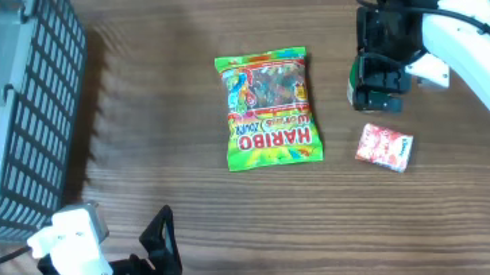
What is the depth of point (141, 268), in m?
0.627
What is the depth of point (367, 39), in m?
0.779
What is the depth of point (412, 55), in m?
0.728
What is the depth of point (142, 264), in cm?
63.1
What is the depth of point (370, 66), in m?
0.770
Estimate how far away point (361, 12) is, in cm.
81.8
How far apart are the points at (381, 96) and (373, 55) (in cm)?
5.6
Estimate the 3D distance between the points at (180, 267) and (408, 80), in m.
0.357
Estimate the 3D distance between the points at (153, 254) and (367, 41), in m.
0.364
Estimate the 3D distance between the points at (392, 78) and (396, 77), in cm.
0.6
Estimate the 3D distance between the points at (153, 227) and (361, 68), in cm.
31.6
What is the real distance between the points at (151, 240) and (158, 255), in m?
0.019
